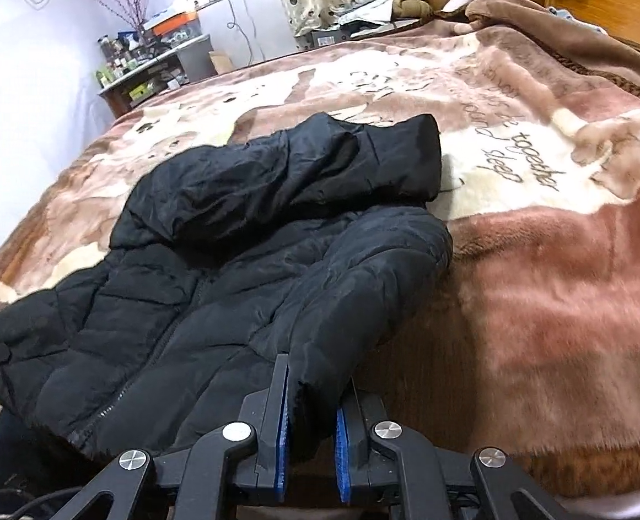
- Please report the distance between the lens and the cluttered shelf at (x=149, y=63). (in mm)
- The range from the camera to the cluttered shelf at (x=149, y=63) is 1695 mm.
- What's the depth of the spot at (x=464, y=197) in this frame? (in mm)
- In this image, the depth of the spot at (x=464, y=197) is roughly 388 mm.
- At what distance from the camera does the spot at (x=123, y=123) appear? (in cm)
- From the lens, the spot at (x=123, y=123) is about 123.0 cm away.
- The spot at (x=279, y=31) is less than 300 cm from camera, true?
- Yes.
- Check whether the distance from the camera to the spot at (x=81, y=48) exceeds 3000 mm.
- No.
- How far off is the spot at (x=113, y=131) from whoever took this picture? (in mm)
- The spot at (x=113, y=131) sits 1149 mm from the camera.
